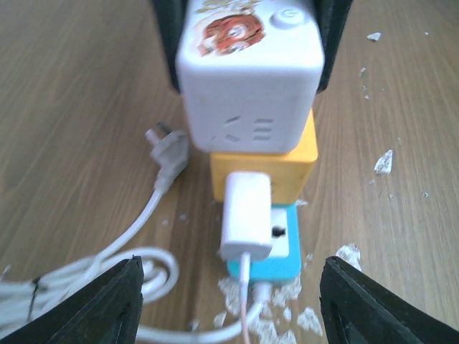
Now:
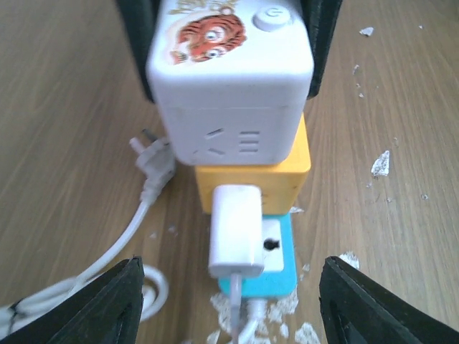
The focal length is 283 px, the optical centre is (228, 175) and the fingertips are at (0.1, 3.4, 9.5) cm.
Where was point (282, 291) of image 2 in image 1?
[287, 275]
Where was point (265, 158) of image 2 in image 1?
[276, 146]
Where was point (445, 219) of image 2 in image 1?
[444, 216]
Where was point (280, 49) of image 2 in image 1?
[294, 46]
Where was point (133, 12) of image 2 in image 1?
[164, 11]
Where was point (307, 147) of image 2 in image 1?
[314, 139]
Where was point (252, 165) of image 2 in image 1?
[263, 153]
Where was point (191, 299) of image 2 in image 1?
[200, 283]
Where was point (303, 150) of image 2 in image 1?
[311, 141]
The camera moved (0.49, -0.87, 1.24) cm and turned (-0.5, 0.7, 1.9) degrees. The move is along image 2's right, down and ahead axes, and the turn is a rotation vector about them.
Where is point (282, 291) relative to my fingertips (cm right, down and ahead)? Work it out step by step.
In image 1: (287, 275)
Lens distortion: small
Without the rotation = (287, 275) rotated by (0.5, -0.7, -1.9) degrees = (286, 270)
Shift in y = 270 - 291 = -21 px
Pixels from centre = 270 - 175 = 95 px
Depth = (focal length · move down - pixels from centre · move ahead) / shift = (283 · (-0.87) - 95 · 1.24) / (-21) = (-246.21 - 117.8) / (-21) = -364.01 / (-21) = 17.3 cm
Right of the camera = (x - centre x) · depth / focal length = (282 - 228) · 17.3 / 283 = 3.3 cm
Down from the camera = (y - centre y) · depth / focal length = (291 - 175) · 17.3 / 283 = 7.1 cm
Offset = (right, down, depth) - fingertips = (3.3, 7.1, 17.3) - (0.1, 3.4, 9.5) = (3.2, 3.7, 7.8) cm
Is that point where the fingertips would close? no
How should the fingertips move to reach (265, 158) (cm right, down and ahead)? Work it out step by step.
In image 1: (276, 146)
Lens distortion: small
Without the rotation = (276, 146) rotated by (0.5, -0.7, -1.9) degrees = (271, 142)
Shift in y = 142 - 158 = -16 px
Pixels from centre = 142 - 175 = -33 px
Depth = (focal length · move down - pixels from centre · move ahead) / shift = (283 · (-0.87) - (-33) · 1.24) / (-16) = (-246.21 - (-40.92)) / (-16) = -205.29 / (-16) = 12.8 cm
Right of the camera = (x - centre x) · depth / focal length = (265 - 228) · 12.8 / 283 = 1.7 cm
Down from the camera = (y - centre y) · depth / focal length = (158 - 175) · 12.8 / 283 = -0.8 cm
Offset = (right, down, depth) - fingertips = (1.7, -0.8, 12.8) - (0.1, 3.4, 9.5) = (1.6, -4.2, 3.3) cm
Is that point where the fingertips would close? no
